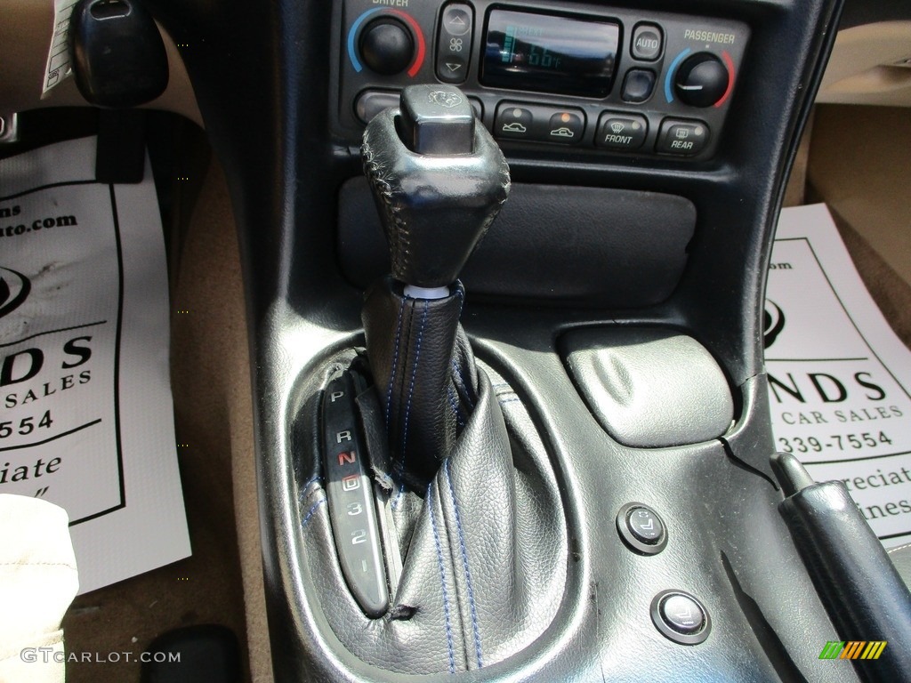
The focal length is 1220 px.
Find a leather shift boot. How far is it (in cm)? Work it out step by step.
Location: (451, 526)
Edge pixels: (446, 304), (451, 670)
Apparent span = √((451 - 446)² + (670 - 304)²) = 366 px
Physical span ≈ 14.3 cm
Distance = focal length · physical span / apparent span = 1220 · 14.3 / 366 = 47.7 cm
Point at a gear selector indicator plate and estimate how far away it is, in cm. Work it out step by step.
Location: (351, 499)
Edge pixels: (334, 381), (374, 617)
Apparent span = √((374 - 334)² + (617 - 381)²) = 239 px
Physical span ≈ 9.6 cm
Distance = focal length · physical span / apparent span = 1220 · 9.6 / 239 = 49.0 cm
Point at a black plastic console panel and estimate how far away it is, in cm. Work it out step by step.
Location: (548, 245)
Edge pixels: (338, 240), (685, 249)
Apparent span = √((685 - 338)² + (249 - 240)²) = 347 px
Physical span ≈ 17.1 cm
Distance = focal length · physical span / apparent span = 1220 · 17.1 / 347 = 60.1 cm
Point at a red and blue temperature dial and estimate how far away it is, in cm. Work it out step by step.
Location: (386, 43)
Edge pixels: (348, 34), (425, 51)
Apparent span = √((425 - 348)² + (51 - 34)²) = 79 px
Physical span ≈ 3.4 cm
Distance = focal length · physical span / apparent span = 1220 · 3.4 / 79 = 52.5 cm
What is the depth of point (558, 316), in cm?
61.2
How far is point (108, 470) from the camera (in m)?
0.695
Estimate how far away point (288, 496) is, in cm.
49.7
